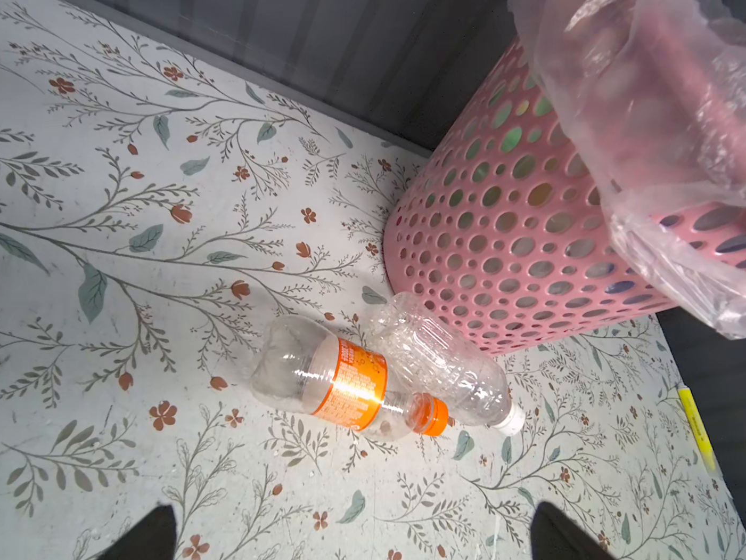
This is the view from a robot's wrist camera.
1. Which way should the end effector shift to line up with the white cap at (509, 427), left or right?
right
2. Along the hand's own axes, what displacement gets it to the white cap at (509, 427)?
0.148 metres to the right, 0.143 metres down, 0.191 metres forward
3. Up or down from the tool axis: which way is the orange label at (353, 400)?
down
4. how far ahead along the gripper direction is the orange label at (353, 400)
0.132 metres
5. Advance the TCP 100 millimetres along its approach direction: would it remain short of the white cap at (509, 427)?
yes
